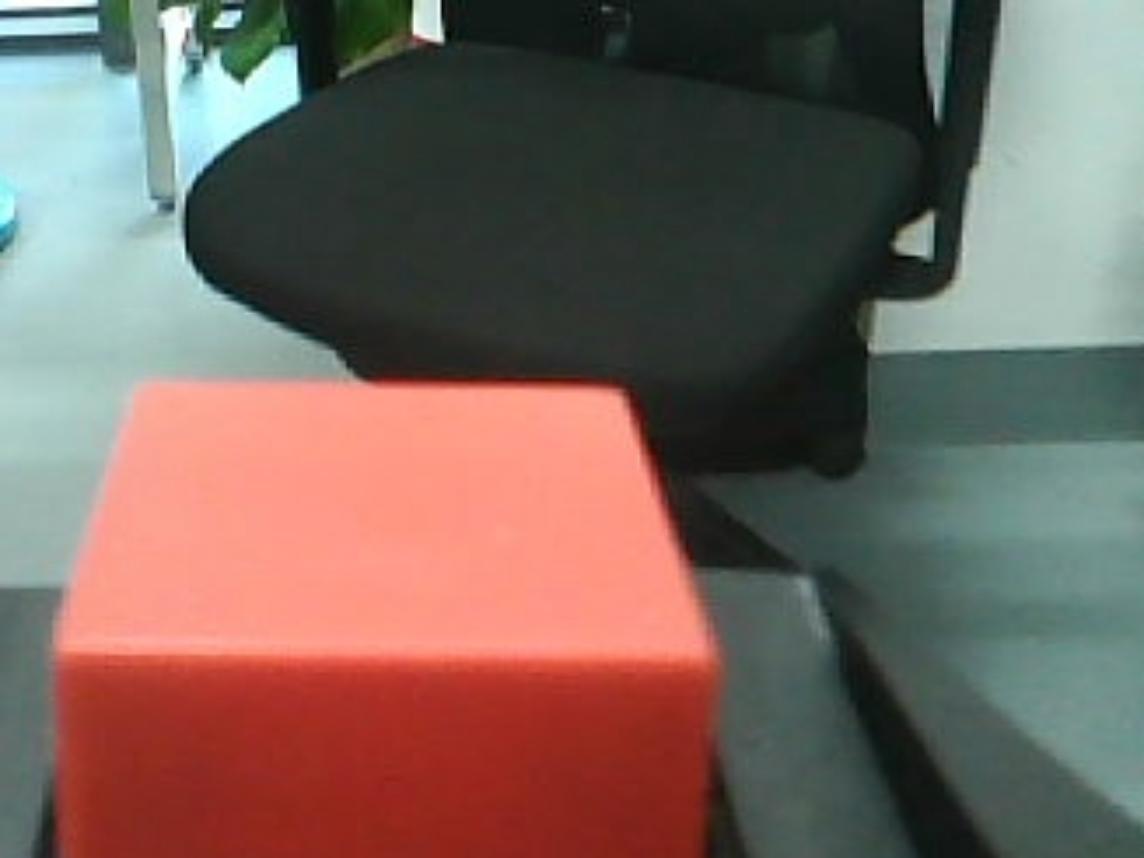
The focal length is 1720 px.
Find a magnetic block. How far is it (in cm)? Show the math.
Pixel: (383, 656)
Edge pixels: (61, 752), (708, 752)
Apparent span = 708 − 61 = 647 px
Physical span ≈ 3.0 cm
Distance = focal length × physical span ÷ apparent span = 1720 × 3.0 ÷ 647 = 8.0 cm
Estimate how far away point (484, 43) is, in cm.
156.9
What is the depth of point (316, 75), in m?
1.489
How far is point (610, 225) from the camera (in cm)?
122.1
